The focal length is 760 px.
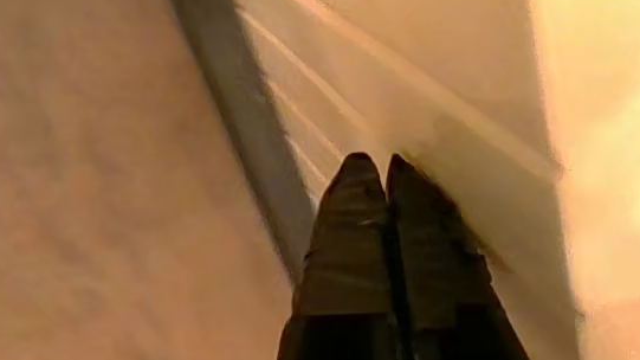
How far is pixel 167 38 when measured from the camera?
550 millimetres

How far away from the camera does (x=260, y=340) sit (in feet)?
2.230

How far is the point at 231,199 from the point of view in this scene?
0.619 metres

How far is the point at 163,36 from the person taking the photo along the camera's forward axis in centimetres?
54.7
